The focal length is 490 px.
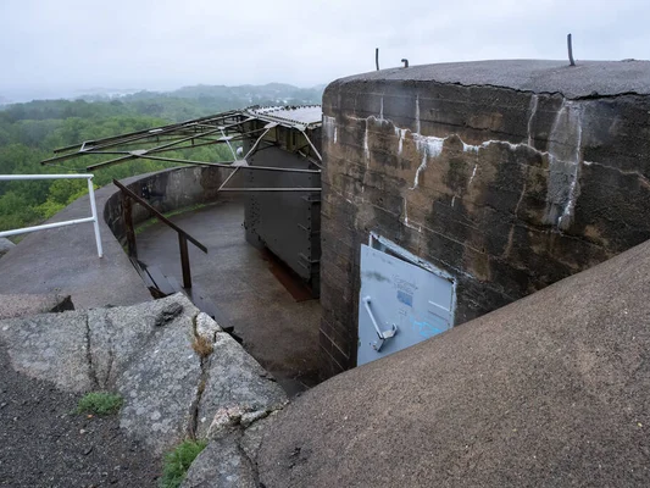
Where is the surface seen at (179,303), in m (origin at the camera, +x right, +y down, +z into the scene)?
(-0.86, 0.35, 2.93)

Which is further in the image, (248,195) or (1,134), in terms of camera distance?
(1,134)

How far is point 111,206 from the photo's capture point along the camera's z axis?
929 cm

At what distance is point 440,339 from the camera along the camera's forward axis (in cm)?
215

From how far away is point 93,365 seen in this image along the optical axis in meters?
2.55

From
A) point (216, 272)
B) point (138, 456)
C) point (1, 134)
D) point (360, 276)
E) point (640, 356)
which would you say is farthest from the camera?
point (1, 134)

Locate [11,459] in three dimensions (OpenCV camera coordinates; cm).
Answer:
(-128, 88, 202)

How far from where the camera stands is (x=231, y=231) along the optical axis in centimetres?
1166

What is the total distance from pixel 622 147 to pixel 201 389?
2308 mm

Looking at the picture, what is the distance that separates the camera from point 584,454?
3.77ft

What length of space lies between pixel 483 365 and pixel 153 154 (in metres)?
6.12

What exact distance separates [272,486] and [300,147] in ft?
21.0

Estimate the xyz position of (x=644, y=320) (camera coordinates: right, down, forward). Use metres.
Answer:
(0.93, 0.22, 1.40)

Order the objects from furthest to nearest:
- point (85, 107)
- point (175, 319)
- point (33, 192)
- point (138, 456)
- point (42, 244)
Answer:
point (85, 107)
point (33, 192)
point (42, 244)
point (175, 319)
point (138, 456)

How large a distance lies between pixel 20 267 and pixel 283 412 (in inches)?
161

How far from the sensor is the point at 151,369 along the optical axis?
2487 millimetres

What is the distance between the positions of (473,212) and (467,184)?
187mm

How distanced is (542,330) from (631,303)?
0.92 feet

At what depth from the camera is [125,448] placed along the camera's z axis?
213cm

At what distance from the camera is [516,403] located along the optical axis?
4.53ft

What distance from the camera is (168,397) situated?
7.63ft

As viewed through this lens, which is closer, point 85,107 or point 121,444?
point 121,444

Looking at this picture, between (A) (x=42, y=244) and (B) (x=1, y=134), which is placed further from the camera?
(B) (x=1, y=134)
